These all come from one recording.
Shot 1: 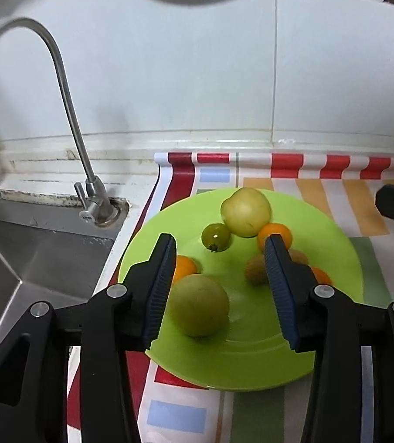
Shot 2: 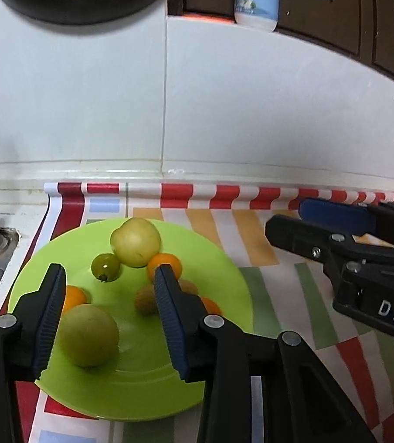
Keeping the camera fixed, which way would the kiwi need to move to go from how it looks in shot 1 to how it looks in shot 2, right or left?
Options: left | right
left
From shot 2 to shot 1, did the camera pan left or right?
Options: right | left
left
